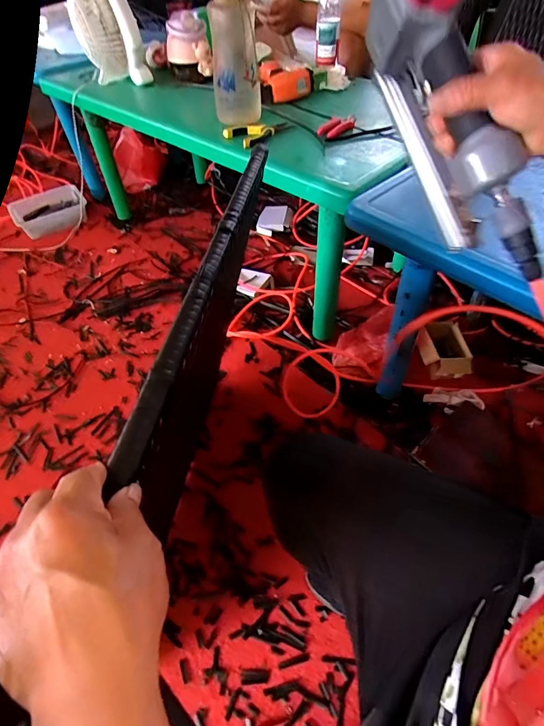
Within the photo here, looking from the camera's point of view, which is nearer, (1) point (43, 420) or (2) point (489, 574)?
(2) point (489, 574)

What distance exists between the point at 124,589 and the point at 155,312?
3.859ft

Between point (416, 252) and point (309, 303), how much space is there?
69.0 centimetres

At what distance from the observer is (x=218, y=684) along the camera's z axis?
25.27 inches

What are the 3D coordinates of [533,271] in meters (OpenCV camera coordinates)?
(0.234, -0.082, 0.351)

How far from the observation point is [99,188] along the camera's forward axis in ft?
5.646

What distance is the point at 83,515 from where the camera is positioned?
0.570ft

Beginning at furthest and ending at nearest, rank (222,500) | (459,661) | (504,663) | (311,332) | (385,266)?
(385,266)
(311,332)
(222,500)
(459,661)
(504,663)

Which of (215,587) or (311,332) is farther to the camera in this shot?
(311,332)

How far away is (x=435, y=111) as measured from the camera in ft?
1.069

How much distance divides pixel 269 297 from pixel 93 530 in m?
1.095

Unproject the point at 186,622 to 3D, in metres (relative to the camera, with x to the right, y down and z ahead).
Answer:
(-0.153, 0.462, 0.699)

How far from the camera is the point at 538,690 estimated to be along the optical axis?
195 millimetres

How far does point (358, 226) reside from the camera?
647mm

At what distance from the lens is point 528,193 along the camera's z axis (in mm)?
662

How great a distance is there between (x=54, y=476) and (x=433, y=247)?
2.979 feet

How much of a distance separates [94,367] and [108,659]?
1.082 meters

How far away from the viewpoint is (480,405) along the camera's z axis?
0.953 metres

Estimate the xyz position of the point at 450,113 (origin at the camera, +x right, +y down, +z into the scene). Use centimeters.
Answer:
(14.6, -20.4, 32.0)

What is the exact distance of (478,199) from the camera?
354 millimetres

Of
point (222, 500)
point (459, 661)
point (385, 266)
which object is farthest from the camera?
point (385, 266)

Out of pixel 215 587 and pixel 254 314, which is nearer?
pixel 215 587

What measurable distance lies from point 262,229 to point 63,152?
1.444m
